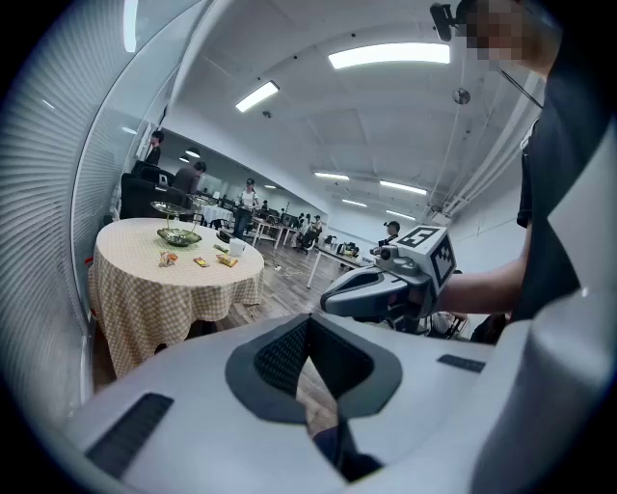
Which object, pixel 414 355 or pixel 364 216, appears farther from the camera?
pixel 364 216

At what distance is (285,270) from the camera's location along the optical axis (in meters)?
3.147

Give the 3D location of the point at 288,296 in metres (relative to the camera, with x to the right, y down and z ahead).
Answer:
(-0.289, 0.807, 2.123)

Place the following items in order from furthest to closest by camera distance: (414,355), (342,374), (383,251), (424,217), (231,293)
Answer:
(424,217), (231,293), (383,251), (342,374), (414,355)

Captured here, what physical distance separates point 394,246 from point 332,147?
15.917 feet

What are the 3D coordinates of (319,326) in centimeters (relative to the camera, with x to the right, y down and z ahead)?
(0.8, 5.7, 9.1)

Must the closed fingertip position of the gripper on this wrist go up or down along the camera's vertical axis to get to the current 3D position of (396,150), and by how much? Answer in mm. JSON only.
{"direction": "up", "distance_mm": 2446}

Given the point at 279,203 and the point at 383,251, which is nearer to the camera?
the point at 383,251

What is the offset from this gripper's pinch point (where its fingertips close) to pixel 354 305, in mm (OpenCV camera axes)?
(44, 16, 42)

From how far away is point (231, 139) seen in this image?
10.893ft

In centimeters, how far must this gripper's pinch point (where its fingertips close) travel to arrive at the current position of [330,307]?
5.4

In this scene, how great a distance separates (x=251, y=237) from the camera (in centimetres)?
436.6

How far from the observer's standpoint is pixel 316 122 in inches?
123.27

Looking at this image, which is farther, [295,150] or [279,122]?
[295,150]

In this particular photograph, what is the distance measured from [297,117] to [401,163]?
3.090 meters

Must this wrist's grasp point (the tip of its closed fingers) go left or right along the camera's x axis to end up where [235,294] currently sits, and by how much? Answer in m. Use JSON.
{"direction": "left", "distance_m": 0.332}

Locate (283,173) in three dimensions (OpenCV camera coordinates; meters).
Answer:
(-0.900, -2.667, 5.138)

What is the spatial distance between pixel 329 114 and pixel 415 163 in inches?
101.39

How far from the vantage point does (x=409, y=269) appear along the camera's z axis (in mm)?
161

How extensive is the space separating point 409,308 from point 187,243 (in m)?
0.942

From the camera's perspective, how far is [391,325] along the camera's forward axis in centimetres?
18.2

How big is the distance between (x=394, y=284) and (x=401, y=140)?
406.9cm

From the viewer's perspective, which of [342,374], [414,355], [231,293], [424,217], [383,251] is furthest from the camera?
[424,217]

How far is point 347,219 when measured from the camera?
18.918 ft

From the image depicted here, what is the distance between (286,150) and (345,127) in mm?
2219

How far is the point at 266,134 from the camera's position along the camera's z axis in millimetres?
3685

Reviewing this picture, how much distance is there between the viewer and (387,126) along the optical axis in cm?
246.0
